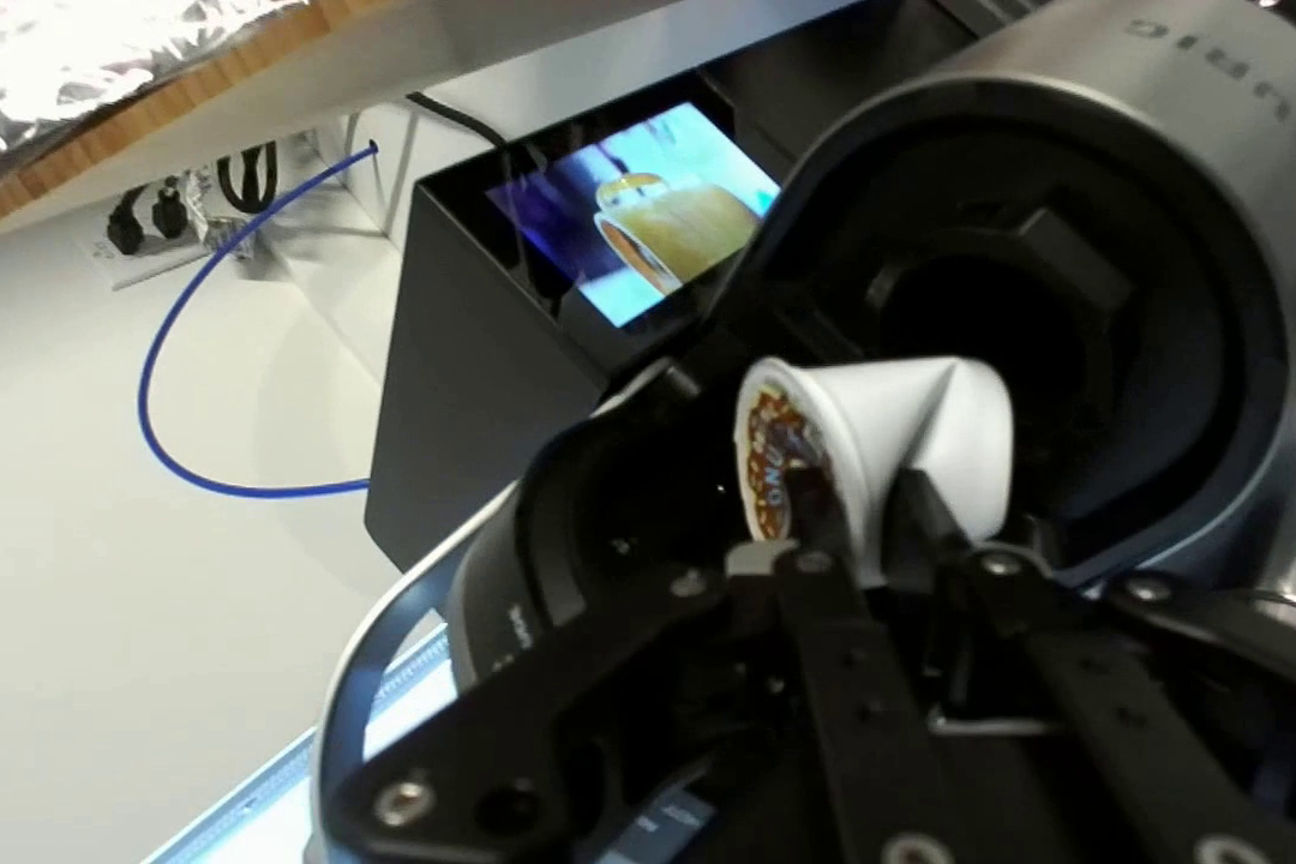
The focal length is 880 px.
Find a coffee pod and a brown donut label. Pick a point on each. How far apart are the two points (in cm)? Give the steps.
Coffee pod: pixel (861, 421), depth ≈ 16.2 cm
Brown donut label: pixel (786, 442), depth ≈ 18.4 cm
Offset across the image ≈ 1.2 cm
Depth offset = 18.4 - 16.2 = 2.2 cm
Straight-line distance = √(offset across the image² + depth offset²) = √(1.2² + 2.2²) = 2.5 cm
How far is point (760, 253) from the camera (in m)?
0.22
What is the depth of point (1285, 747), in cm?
10.3
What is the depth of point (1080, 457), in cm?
20.4
